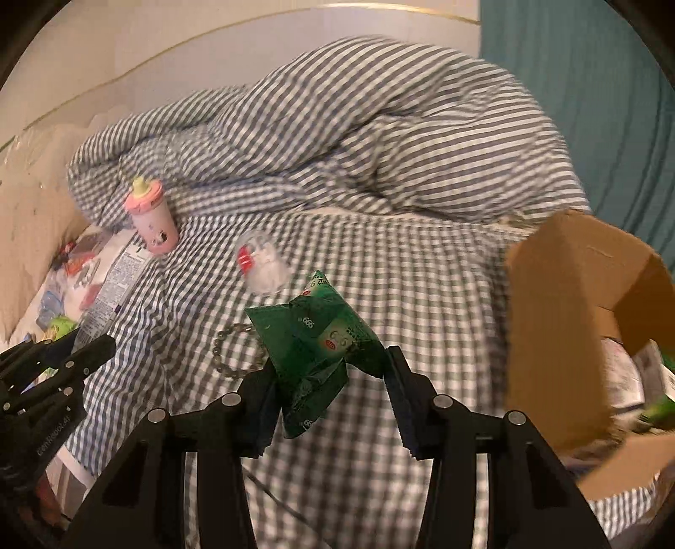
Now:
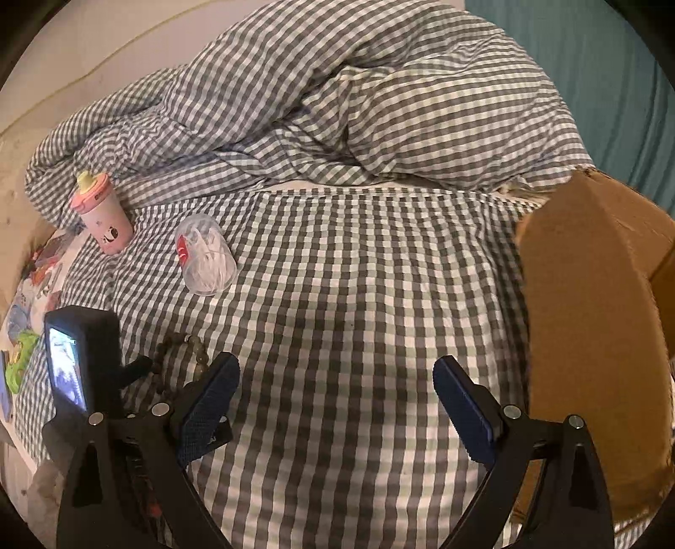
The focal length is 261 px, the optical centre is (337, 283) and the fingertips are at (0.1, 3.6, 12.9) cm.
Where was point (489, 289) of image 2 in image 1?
[484, 301]
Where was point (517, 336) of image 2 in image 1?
[505, 338]
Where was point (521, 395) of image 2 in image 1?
[505, 396]
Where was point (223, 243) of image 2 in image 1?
[277, 255]
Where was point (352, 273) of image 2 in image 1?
[378, 285]
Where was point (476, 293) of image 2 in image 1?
[474, 303]
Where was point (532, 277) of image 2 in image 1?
[516, 294]
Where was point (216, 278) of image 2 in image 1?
[271, 282]
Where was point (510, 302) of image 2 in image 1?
[500, 312]
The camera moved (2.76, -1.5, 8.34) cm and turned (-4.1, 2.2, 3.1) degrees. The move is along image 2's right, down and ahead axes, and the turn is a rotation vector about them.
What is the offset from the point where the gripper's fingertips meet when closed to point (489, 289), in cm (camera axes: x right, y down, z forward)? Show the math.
In image 1: (484, 301)
Lens distortion: too large to triangulate
Depth by eye ≈ 23.3 cm
Right of the camera ≈ 15.4 cm
Down from the camera ≈ 0.7 cm
From the fingertips = (right, down, depth) - fingertips = (15.4, 0.7, 23.3) - (0.1, 3.6, 12.9) = (15.3, -2.9, 10.4) cm
Would the fingertips close on that exact spot? no
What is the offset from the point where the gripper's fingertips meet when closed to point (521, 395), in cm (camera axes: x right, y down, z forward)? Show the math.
In image 1: (505, 396)
Lens distortion: too large to triangulate
Depth by eye ≈ 16.4 cm
Right of the camera ≈ 15.5 cm
Down from the camera ≈ 9.5 cm
From the fingertips = (right, down, depth) - fingertips = (15.5, 9.5, 16.4) - (0.1, 3.6, 12.9) = (15.4, 5.9, 3.5) cm
Would the fingertips close on that exact spot? no
